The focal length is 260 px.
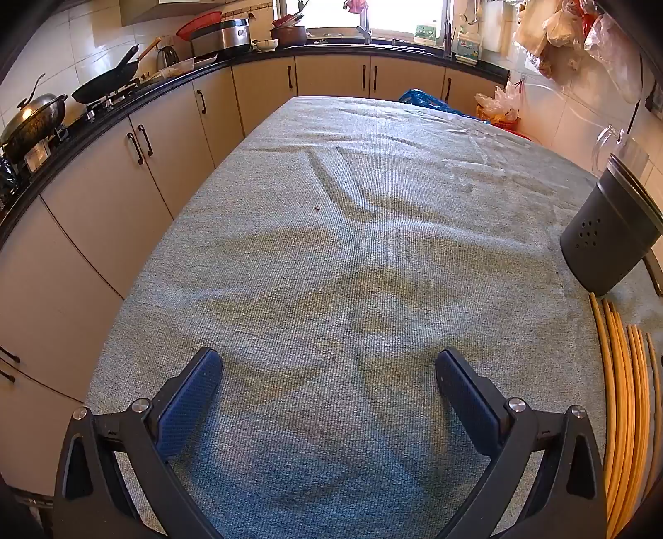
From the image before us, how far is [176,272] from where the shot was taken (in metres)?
0.141

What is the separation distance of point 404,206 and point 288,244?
0.294ft

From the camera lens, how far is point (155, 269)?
142mm

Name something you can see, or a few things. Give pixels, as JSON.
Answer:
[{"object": "kitchen counter", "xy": [257, 56]}, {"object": "wok", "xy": [108, 84]}]

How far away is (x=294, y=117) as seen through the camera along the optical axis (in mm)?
295

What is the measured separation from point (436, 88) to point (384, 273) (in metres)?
1.305

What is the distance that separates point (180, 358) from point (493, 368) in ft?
0.528

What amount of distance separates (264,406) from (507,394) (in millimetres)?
119

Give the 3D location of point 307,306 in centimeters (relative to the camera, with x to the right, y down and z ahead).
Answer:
(-1.1, 1.5, 12.9)

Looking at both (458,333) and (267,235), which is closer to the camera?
(458,333)

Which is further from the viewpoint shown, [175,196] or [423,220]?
[175,196]

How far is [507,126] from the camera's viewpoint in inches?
30.40

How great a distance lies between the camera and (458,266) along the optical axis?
144 millimetres

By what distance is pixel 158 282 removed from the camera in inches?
5.35

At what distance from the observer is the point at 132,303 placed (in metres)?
0.126

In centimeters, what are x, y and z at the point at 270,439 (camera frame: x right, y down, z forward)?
(-2.5, 6.9, 9.0)

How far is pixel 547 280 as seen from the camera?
0.138 meters
